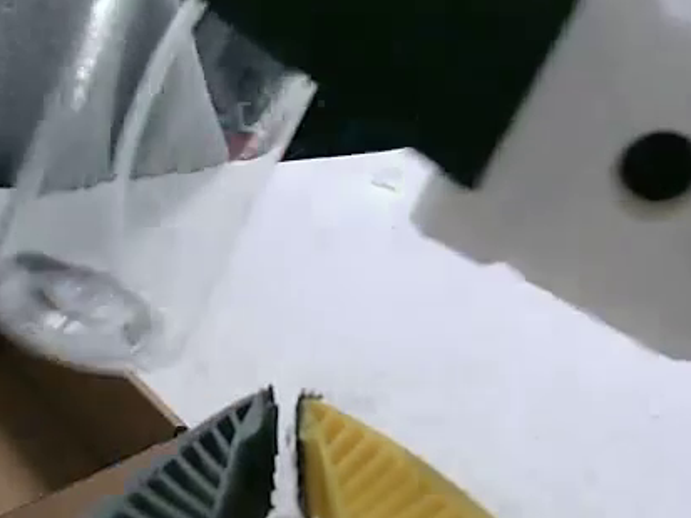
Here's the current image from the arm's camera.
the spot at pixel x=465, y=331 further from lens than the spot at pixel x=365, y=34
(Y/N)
Y.

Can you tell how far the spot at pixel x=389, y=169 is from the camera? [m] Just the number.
0.724

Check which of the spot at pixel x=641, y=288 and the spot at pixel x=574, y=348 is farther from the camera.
spot at pixel x=574, y=348

